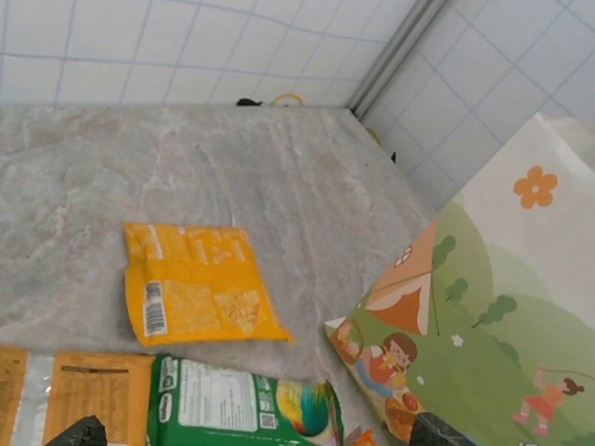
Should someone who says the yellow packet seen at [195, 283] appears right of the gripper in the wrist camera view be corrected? yes
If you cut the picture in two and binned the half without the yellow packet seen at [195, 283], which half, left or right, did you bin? right
